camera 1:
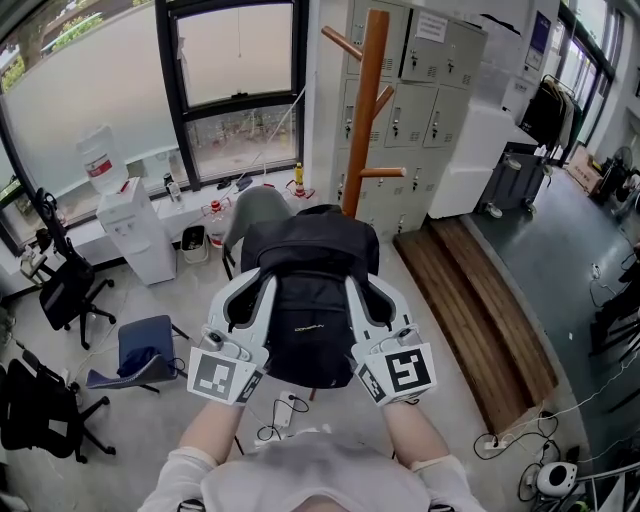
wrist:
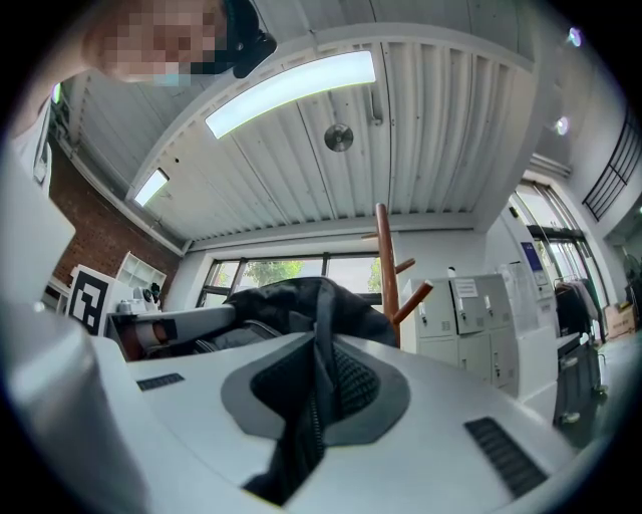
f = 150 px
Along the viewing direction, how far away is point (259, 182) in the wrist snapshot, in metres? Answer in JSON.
{"result_m": 1.69}
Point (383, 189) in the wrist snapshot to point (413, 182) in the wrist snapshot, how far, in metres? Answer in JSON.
{"result_m": 0.36}
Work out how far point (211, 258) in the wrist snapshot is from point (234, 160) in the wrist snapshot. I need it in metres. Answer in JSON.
{"result_m": 2.44}
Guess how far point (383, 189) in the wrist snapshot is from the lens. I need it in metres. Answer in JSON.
{"result_m": 1.64}
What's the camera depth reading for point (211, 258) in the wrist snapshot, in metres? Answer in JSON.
{"result_m": 2.97}
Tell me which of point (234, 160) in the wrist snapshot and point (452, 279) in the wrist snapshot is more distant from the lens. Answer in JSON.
{"result": "point (234, 160) in the wrist snapshot"}
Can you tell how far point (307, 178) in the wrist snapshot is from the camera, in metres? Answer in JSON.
{"result_m": 1.62}
